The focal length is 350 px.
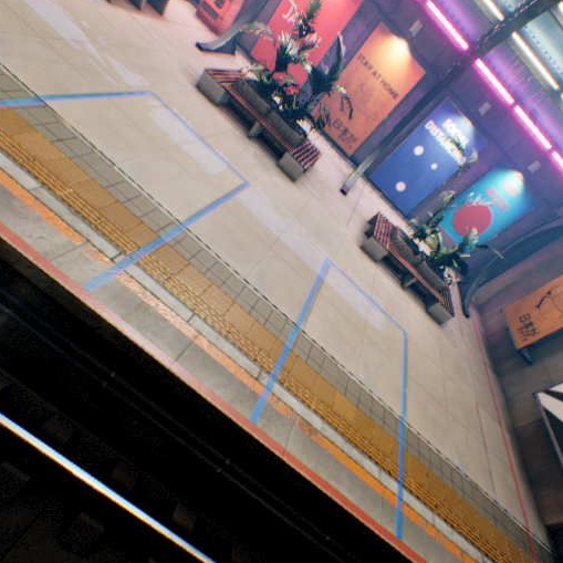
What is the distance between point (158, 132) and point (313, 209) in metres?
4.84

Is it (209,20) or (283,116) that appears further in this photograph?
(209,20)

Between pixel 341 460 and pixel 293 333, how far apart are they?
2364mm

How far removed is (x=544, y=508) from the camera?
8402 mm

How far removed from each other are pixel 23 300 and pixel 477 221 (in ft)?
57.4

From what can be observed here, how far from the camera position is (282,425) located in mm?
5216

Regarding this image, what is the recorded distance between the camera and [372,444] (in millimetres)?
6148

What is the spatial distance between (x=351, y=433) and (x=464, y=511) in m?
3.14

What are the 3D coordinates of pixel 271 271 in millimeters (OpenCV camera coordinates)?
(-198, -187, 7494)

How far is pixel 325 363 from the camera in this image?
6.78m

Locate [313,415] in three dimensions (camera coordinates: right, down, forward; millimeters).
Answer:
(538, 2231, 5720)

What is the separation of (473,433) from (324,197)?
8.44 meters

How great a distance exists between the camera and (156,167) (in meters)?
7.18

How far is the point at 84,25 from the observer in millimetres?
8843

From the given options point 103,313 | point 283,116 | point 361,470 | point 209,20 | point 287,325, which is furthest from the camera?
point 209,20

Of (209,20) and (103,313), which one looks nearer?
(103,313)

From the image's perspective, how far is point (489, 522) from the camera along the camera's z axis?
693cm

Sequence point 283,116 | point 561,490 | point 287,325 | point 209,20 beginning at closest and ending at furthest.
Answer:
point 287,325 → point 561,490 → point 283,116 → point 209,20

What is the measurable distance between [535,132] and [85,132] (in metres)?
15.3

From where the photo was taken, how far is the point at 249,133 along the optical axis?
11.4 meters

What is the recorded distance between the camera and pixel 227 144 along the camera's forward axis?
9.91m

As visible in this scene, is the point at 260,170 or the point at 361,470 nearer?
the point at 361,470

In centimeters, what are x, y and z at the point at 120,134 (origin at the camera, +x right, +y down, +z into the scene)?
(-308, -279, 709)
